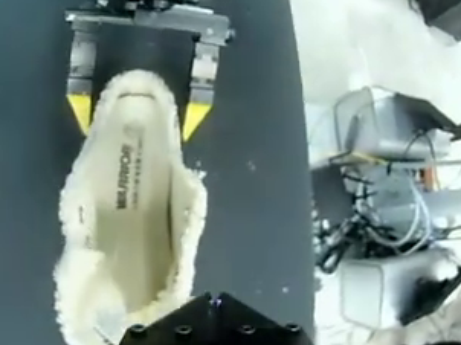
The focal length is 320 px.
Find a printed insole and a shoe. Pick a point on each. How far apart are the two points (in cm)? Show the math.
Printed insole: pixel (135, 157), depth: about 26.3 cm
Shoe: pixel (135, 205), depth: about 25.9 cm
Gap across the image: about 3.9 cm
Depth gap = 26.3 - 25.9 = 0.4 cm
Total distance = sqrt(gap across the image^2 + depth gap^2) = sqrt(3.9^2 + 0.4^2) = 3.9 cm
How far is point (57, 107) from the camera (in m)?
0.270
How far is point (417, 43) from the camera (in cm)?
147.6
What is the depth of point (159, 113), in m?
0.259
